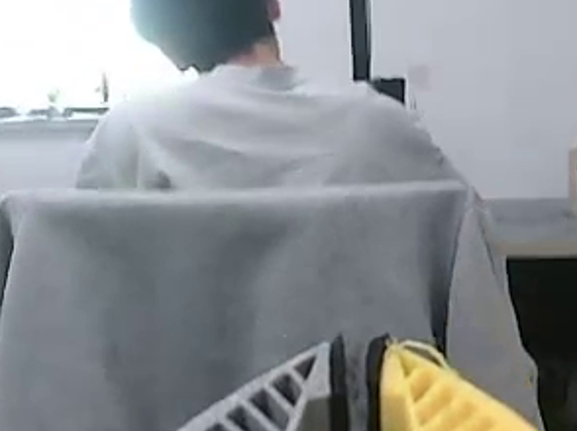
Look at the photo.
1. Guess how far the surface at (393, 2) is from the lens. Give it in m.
2.35 metres.
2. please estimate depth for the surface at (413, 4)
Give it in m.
2.33 metres.
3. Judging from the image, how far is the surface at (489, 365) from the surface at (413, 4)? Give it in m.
1.65 metres.
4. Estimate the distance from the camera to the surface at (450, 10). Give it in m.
2.32 metres.
